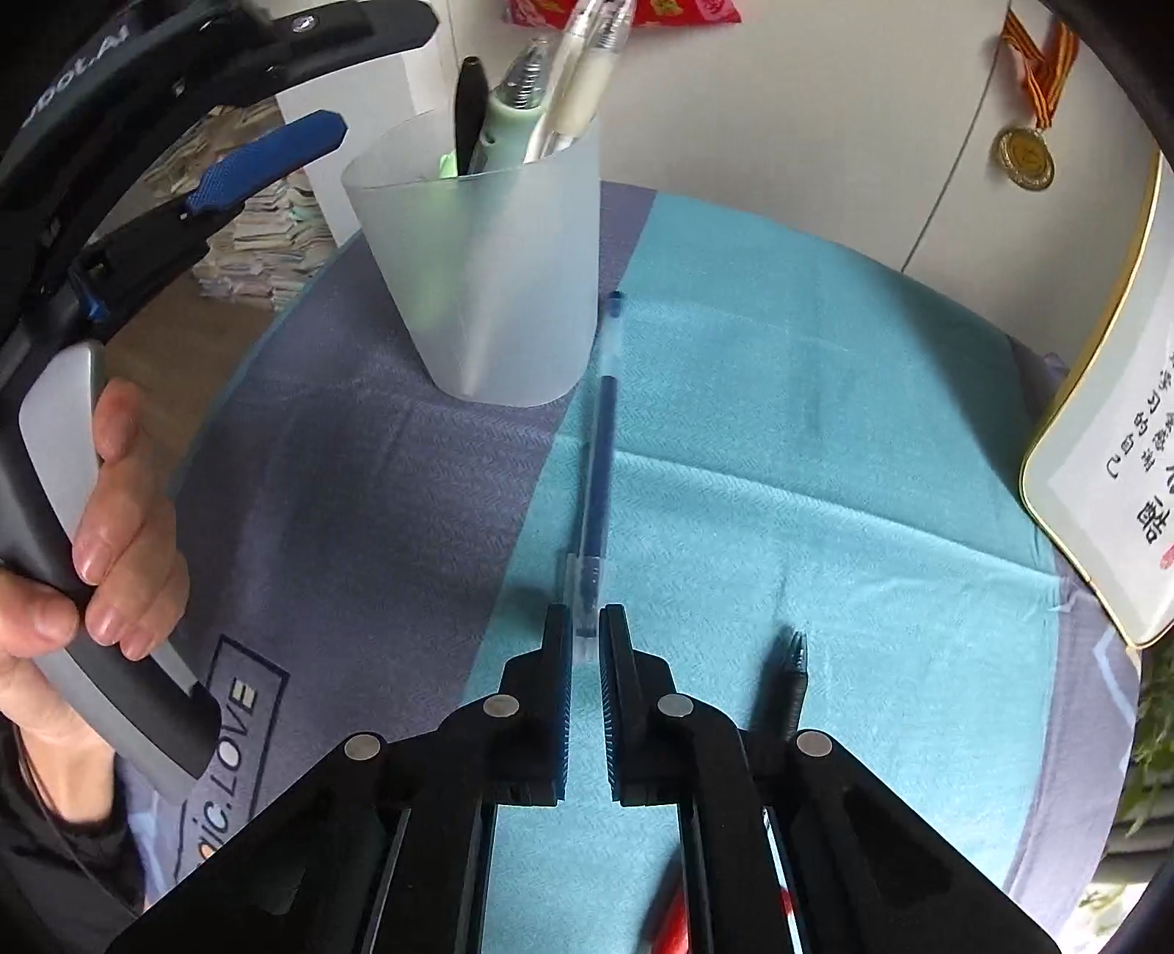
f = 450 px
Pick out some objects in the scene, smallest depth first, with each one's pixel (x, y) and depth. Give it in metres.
- translucent plastic cup: [491, 277], 0.112 m
- paper stack: [281, 237], 0.650 m

